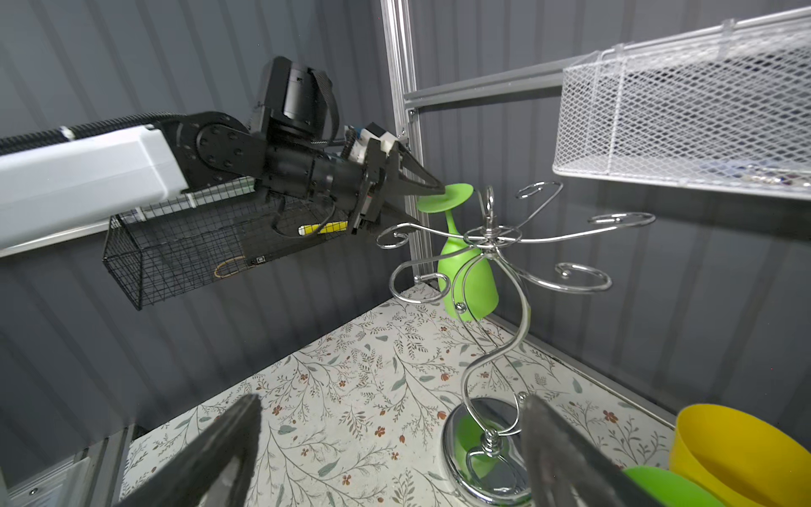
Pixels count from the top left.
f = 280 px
Prompt: Is the bowl at (725, 462) still farther away than 4 cm along the line the tool tip is pointing?
a) No b) Yes
Response: b

Prompt: For the bowl at (725, 462), what's the left/right correction for the gripper?
a) 32.1 cm to the right b) 32.1 cm to the left
Response: a

